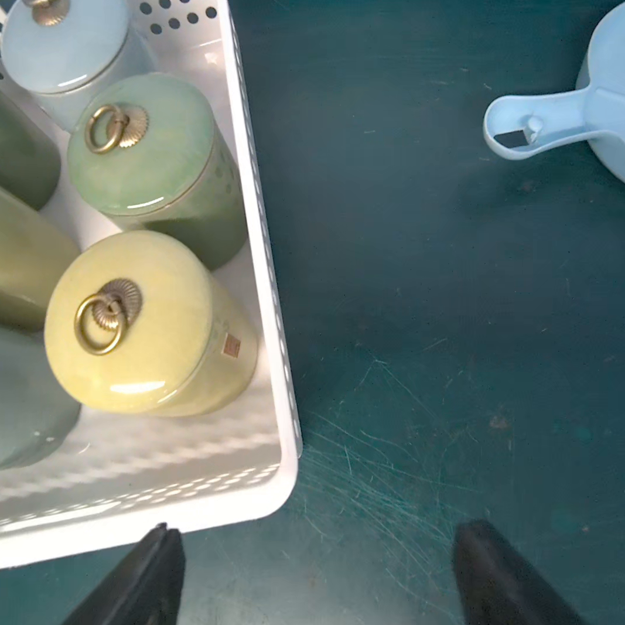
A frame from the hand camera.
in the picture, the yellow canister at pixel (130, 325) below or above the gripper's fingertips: above
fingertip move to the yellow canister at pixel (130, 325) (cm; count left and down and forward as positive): 8.1, -1.2, 9.6
